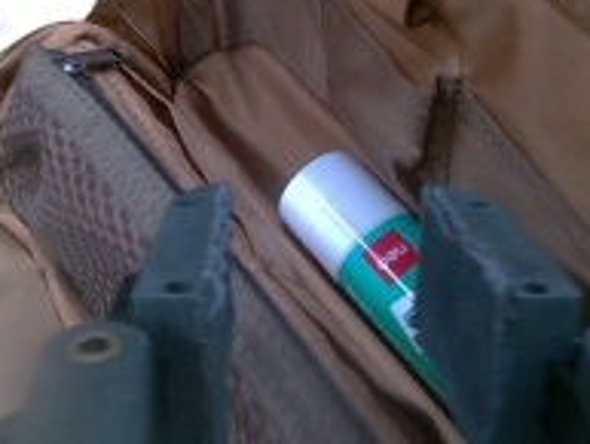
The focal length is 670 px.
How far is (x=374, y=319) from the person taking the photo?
6.27 inches

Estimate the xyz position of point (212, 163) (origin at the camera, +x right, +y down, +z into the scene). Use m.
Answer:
(-0.024, -0.017, 0.194)

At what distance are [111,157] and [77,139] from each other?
1.3 cm

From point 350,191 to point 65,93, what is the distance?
0.238ft

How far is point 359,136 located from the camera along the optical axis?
17.1 cm

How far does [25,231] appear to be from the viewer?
17.3 centimetres

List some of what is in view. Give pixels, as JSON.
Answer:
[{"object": "mesh pocket", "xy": [81, 185]}]

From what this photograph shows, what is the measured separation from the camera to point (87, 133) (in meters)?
0.146

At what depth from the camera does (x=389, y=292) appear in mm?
153

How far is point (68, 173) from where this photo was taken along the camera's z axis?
0.151 metres

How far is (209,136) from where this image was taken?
199 mm

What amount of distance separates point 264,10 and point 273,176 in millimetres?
47

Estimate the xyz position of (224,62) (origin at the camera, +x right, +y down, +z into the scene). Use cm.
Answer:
(-2.2, -5.0, 20.5)

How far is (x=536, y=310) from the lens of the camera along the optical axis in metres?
0.073
